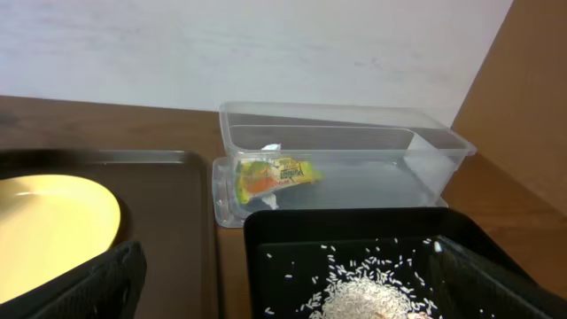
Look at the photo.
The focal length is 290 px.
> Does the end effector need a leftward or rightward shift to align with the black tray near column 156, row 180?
Left.
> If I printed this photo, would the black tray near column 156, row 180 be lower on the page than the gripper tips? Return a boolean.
False.
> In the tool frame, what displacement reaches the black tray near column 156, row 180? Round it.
Left by 7in / down by 4in / forward by 10in.
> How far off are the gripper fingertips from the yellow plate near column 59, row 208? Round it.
13in.
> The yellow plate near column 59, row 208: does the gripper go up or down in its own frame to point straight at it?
Down.
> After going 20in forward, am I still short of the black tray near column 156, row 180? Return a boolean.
False
